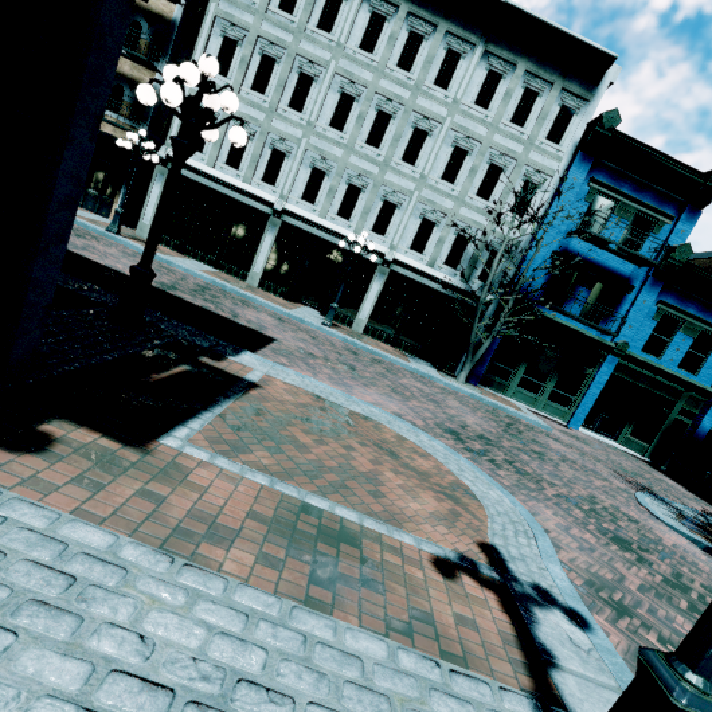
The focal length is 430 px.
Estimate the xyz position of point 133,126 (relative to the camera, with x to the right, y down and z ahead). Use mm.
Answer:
(-9526, -9734, 19070)

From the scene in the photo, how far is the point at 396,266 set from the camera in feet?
60.9

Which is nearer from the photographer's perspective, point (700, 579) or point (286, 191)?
point (700, 579)

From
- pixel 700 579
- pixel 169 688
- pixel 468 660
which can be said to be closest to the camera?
pixel 169 688

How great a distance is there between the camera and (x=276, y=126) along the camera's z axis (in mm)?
17953

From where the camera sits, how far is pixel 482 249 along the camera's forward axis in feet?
60.4

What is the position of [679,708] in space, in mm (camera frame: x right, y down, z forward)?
(1372, 1500, 1734)

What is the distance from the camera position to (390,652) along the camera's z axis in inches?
95.2

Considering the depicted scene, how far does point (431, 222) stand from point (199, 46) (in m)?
11.4

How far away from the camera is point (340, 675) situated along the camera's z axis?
7.01 feet

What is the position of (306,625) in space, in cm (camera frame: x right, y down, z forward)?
(-28, 154, 236)

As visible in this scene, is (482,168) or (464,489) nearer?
(464,489)

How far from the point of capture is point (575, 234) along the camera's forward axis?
58.0 feet

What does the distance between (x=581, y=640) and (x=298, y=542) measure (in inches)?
96.3

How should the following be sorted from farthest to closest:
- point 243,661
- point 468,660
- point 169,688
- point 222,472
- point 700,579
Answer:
point 700,579
point 222,472
point 468,660
point 243,661
point 169,688

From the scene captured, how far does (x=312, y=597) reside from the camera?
8.60 ft

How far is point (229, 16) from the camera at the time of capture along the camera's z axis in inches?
684

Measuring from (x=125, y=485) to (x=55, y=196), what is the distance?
7.36 ft

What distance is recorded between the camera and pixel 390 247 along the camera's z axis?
18.5 m

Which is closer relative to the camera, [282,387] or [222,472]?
[222,472]

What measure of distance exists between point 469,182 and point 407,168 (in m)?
2.59

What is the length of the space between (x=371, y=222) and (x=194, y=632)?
58.9 feet

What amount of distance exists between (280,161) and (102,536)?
18.3 metres
